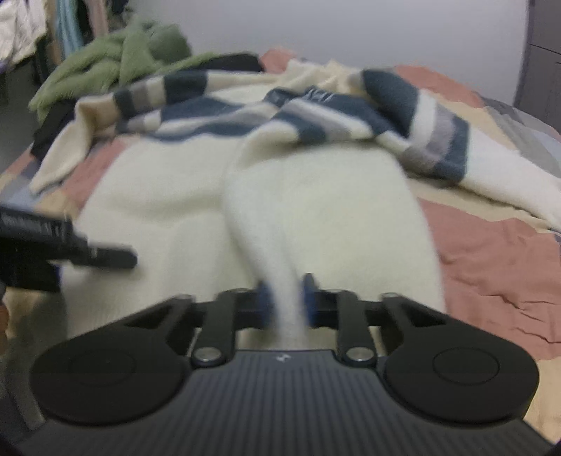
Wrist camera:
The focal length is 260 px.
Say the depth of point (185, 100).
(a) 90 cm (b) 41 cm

b

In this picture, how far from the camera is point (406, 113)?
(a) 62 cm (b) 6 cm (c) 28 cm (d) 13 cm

c

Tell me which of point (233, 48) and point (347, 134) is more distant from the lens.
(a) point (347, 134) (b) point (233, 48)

b

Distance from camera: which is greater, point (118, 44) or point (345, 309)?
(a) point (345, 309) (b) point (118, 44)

b

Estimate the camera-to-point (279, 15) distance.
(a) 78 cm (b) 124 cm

b

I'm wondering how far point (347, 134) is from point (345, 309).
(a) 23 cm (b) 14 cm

a

